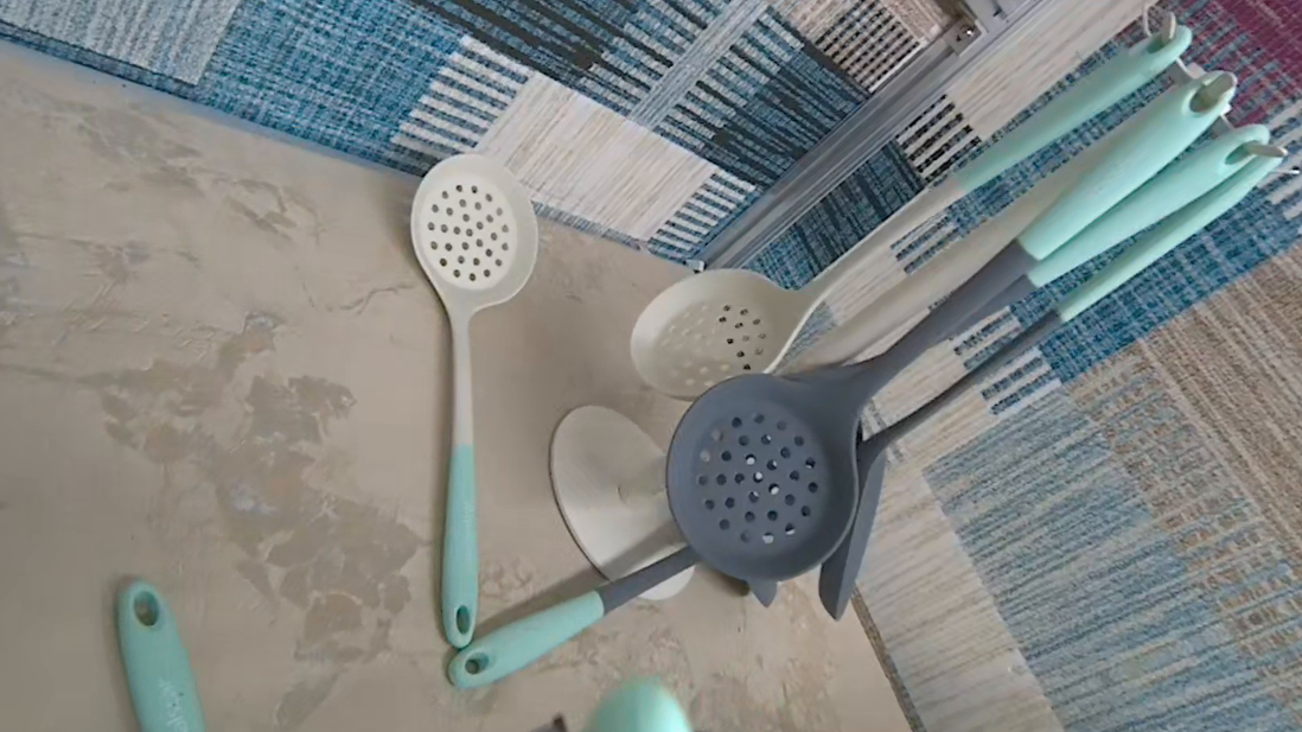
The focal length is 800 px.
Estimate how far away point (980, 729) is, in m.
0.68
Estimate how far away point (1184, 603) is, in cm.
59.9
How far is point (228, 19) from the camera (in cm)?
48.3
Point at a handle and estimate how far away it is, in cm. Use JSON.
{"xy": [460, 534], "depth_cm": 43.0}
